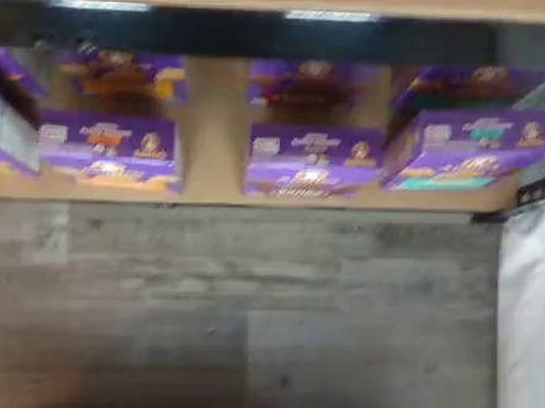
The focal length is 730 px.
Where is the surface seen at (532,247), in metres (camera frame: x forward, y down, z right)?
(0.957, 0.057, 0.337)

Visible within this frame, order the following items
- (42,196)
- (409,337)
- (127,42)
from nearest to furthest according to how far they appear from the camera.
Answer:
1. (127,42)
2. (42,196)
3. (409,337)

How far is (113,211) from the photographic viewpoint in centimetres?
99.8

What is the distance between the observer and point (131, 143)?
73.7 cm

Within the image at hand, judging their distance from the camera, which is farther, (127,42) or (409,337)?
(409,337)

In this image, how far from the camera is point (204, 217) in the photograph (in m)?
1.006

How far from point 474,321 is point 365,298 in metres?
0.154

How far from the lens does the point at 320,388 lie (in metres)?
0.988

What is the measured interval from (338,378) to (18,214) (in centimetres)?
48.9

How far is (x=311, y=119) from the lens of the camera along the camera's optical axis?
3.139 feet

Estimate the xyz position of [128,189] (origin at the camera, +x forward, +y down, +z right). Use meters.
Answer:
(0.907, -0.018, -0.179)

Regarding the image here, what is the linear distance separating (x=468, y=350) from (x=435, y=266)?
122mm

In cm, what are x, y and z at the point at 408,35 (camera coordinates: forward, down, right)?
(32.9, -7.4, 6.0)

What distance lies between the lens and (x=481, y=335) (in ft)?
3.322

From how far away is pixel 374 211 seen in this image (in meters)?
1.023

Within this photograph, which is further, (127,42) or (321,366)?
(321,366)

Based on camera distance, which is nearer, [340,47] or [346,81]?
[340,47]

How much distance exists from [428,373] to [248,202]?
34.2cm

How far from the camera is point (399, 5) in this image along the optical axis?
30.0 cm

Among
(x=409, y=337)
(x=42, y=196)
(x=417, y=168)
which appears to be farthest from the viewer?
(x=409, y=337)

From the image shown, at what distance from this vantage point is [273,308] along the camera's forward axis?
3.274 ft

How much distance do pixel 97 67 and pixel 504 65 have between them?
564mm

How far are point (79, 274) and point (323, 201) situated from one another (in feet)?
1.135
